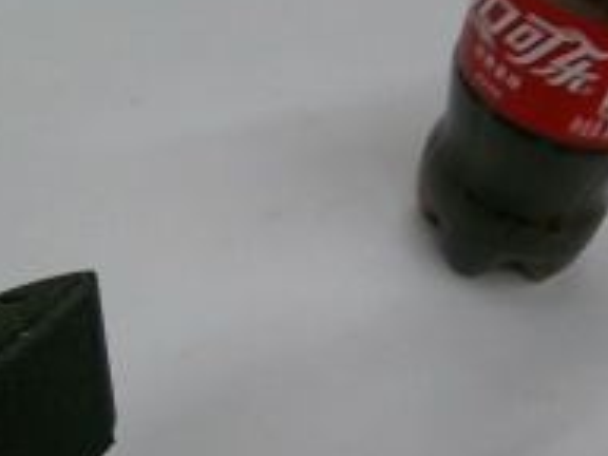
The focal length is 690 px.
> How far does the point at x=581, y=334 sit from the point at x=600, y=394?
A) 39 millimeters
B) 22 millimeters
B
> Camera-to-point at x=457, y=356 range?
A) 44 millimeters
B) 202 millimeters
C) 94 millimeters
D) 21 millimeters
B
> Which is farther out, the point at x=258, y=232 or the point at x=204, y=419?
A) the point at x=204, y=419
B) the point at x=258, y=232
B
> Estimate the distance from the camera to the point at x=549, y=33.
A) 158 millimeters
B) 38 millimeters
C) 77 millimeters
A
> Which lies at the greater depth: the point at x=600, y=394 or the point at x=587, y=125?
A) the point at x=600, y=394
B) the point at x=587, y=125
A
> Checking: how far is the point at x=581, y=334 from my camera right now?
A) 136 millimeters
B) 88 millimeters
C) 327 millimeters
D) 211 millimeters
D
